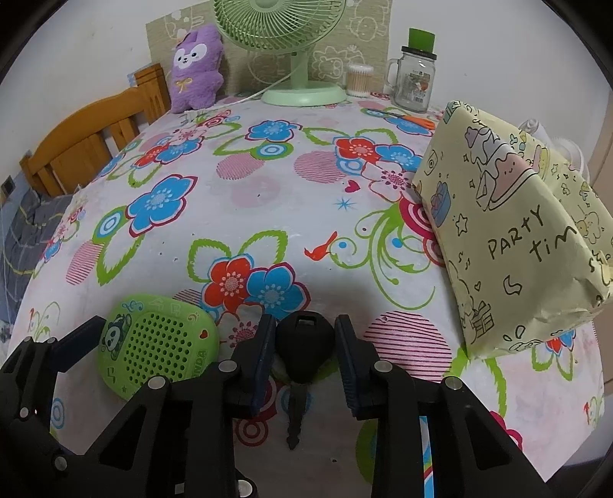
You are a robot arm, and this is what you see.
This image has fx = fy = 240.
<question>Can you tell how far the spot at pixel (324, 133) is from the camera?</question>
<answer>27.3 cm</answer>
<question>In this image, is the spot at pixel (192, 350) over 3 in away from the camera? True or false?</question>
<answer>true</answer>
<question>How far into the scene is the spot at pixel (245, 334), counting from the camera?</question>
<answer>12.6 cm</answer>
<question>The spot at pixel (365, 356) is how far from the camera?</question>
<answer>8.5 cm</answer>
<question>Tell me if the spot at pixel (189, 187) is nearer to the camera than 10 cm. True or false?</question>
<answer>false</answer>
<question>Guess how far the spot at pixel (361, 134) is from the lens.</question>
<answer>27.3 cm</answer>
